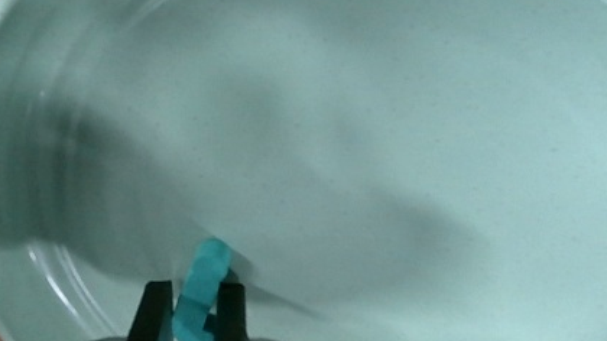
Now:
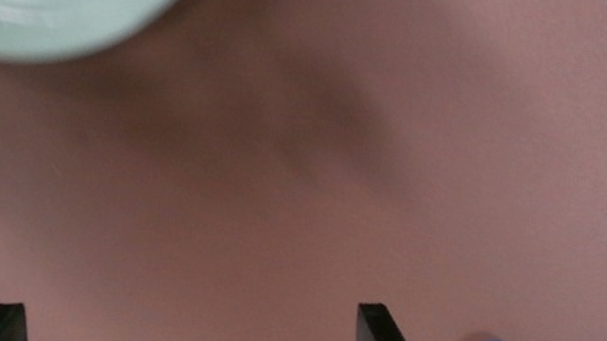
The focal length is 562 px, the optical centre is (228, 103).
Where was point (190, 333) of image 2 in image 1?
out of view
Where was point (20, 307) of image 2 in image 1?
on the gripper
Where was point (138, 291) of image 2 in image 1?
out of view
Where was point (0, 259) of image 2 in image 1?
out of view
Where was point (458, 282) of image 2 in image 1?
out of view
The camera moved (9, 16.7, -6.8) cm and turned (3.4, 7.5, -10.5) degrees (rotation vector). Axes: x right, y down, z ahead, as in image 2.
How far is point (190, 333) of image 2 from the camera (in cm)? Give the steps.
Match in image 1: out of view, so can't triangulate
Estimated depth: about 30.3 cm
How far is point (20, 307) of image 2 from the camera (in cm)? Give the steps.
Match in image 1: it moves with the camera, so can't triangulate
Estimated depth: about 14.6 cm
